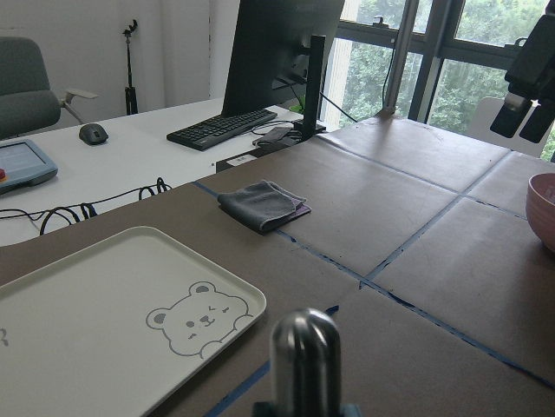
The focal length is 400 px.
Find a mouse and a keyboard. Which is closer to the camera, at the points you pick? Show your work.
Mouse: pixel (92, 133), depth ≈ 117.5 cm
Keyboard: pixel (220, 127), depth ≈ 131.7 cm
Compare the depths: 117.5 < 131.7
Closer: mouse
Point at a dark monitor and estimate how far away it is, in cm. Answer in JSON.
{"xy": [278, 43], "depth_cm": 105.5}
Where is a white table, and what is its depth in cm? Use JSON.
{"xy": [129, 161], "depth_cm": 108.8}
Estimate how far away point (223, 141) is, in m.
1.268
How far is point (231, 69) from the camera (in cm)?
95.9
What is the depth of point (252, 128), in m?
1.380
